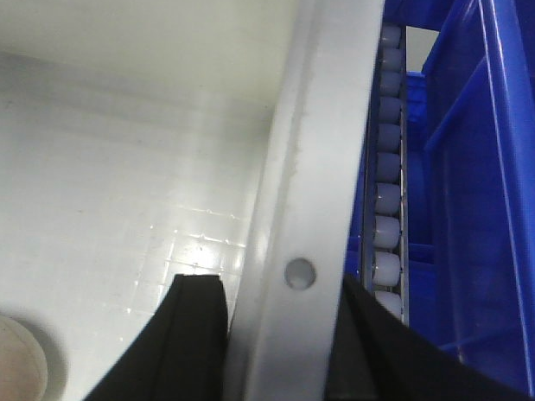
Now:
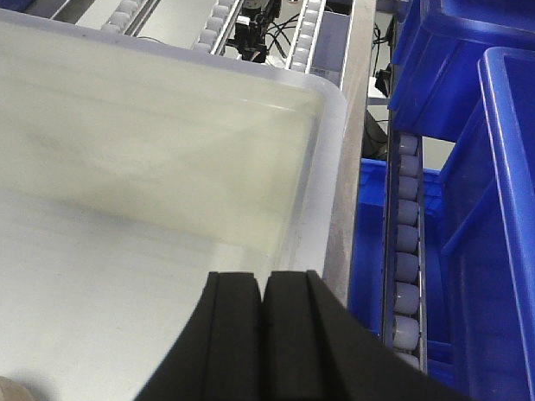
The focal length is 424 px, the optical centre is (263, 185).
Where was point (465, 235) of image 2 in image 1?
[449, 128]
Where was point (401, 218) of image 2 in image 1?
[382, 116]
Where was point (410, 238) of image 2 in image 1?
[392, 136]
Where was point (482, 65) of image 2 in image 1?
out of view
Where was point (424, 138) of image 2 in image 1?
[408, 29]
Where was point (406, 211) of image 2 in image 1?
[388, 108]
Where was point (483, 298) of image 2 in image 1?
[466, 191]
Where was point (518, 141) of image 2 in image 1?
[511, 11]
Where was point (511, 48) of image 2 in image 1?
out of view
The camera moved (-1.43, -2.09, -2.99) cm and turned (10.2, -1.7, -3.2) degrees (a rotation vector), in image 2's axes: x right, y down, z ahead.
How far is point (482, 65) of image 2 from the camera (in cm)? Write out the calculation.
In image 1: out of view, so can't triangulate
Estimated depth: about 39.7 cm
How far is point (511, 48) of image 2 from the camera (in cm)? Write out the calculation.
In image 1: out of view, so can't triangulate
Estimated depth: about 40.9 cm
